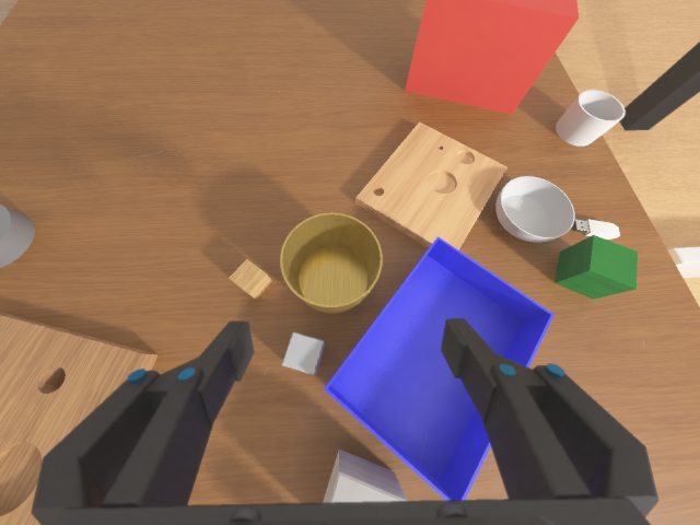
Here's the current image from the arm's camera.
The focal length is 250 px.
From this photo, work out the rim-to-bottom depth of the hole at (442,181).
0.5 centimeters
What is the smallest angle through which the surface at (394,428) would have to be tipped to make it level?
0 deg
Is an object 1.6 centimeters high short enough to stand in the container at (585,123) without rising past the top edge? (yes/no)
Yes
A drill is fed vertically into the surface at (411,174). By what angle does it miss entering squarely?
0 deg
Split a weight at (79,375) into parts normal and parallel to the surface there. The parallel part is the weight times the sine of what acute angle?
0 deg
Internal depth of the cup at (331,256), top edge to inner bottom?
5.0 centimeters
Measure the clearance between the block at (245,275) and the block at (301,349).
4.9 centimeters
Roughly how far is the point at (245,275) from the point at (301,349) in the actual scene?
7.7 centimeters
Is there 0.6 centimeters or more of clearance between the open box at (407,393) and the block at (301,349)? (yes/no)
Yes
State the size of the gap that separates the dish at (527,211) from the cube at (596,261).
1.3 centimeters
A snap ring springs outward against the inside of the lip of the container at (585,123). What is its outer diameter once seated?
4.6 centimeters
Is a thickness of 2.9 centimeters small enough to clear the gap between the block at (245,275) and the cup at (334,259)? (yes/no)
No
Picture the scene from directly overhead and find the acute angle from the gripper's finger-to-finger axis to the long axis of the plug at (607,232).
11 deg
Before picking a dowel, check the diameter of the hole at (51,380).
1.8 centimeters
